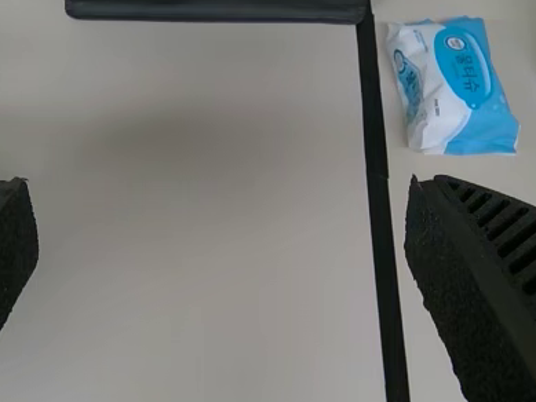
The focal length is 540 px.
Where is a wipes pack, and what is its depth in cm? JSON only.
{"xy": [454, 97], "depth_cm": 44.0}
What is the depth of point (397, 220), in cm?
45.4
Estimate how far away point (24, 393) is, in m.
0.393
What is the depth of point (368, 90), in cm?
50.6
